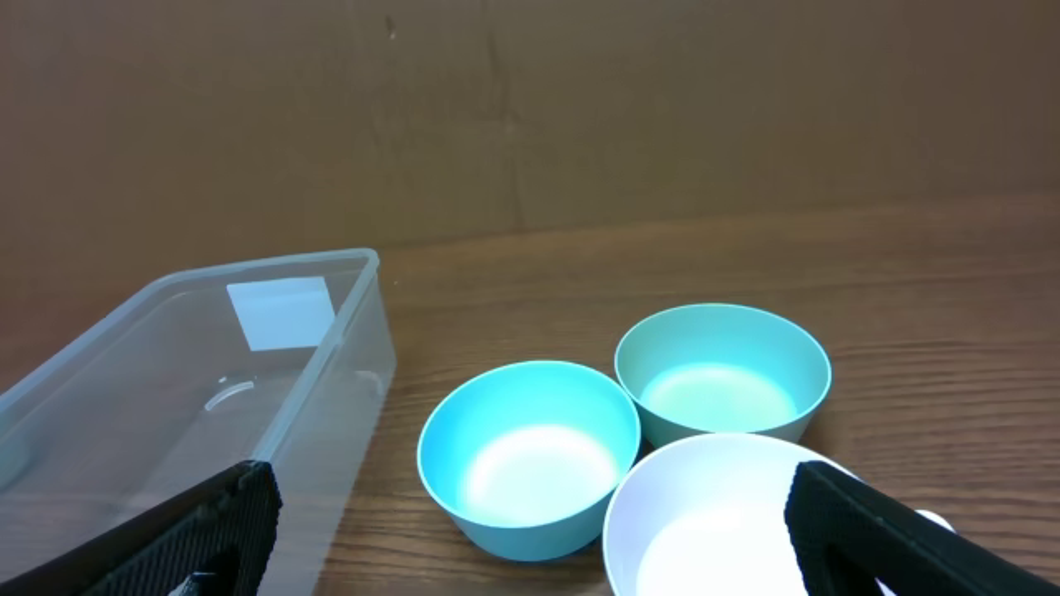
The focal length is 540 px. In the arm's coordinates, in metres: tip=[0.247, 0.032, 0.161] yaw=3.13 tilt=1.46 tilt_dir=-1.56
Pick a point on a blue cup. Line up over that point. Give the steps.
Blue cup: pixel (722, 370)
Going straight down, the gripper lands: below the picture
Offset right in the picture ≈ 0.110 m
Offset up in the picture ≈ 0.230 m
Picture right, in the arm's axes = (cos(yaw), sin(yaw)) = (cos(3.13), sin(3.13)) = (-1.000, 0.012)
Picture up, in the arm's axes = (-sin(yaw), cos(yaw)) = (-0.012, -1.000)
Move = offset right × picture right + offset up × picture up = 0.110 × (-1.000, 0.012) + 0.230 × (-0.012, -1.000) = (-0.113, -0.229) m
Goal = tip + move = (0.247, 0.032) + (-0.113, -0.229) = (0.134, -0.197) m
Length of the move = √((-0.113)² + (-0.229)²) = 0.255 m
Lined up before moving (within 0.02 m)? 0.255 ≥ 0.02, so no
